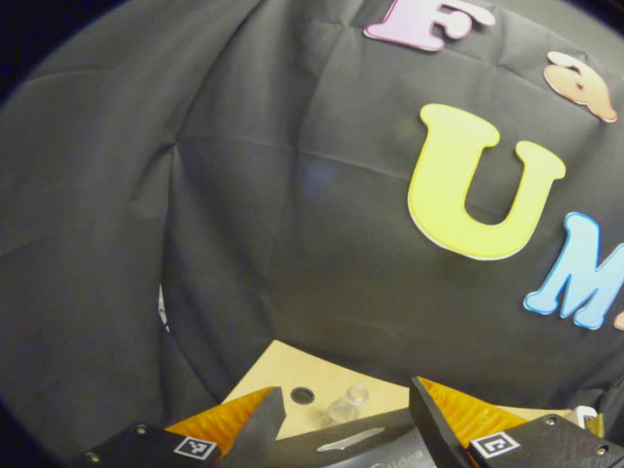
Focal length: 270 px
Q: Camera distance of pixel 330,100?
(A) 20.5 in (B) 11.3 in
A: A
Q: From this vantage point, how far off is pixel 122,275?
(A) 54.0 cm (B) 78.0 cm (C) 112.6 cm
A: A
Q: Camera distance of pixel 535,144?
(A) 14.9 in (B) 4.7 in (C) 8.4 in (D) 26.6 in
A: A
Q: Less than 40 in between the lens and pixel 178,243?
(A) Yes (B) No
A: A
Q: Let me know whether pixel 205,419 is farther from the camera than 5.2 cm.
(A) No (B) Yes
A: B
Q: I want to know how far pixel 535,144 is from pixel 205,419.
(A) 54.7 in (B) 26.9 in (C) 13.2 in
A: B
